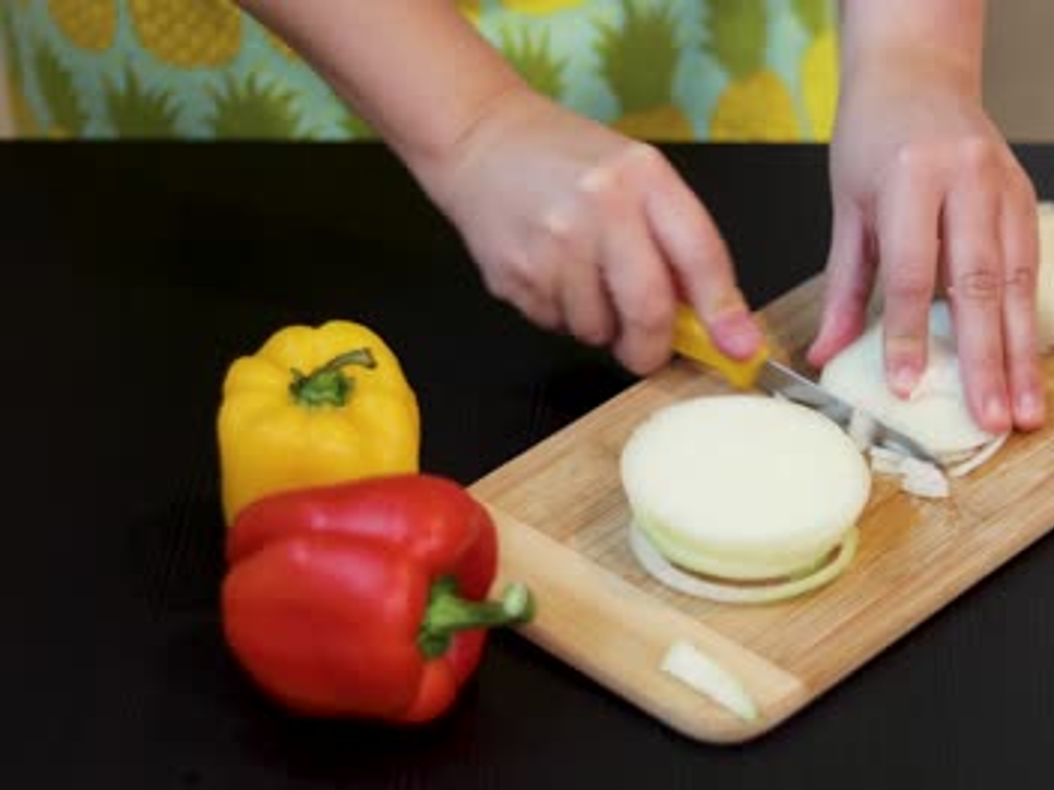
> To grasp the yellow bell pepper @ (315, 414), what opening width is needed in centimetres?
7 cm
> Would you mind estimating how wide the onion @ (744, 486) is in centimetres?
9 cm
> I need the width of the red bell pepper @ (363, 596). In centimetres, please.
8 cm
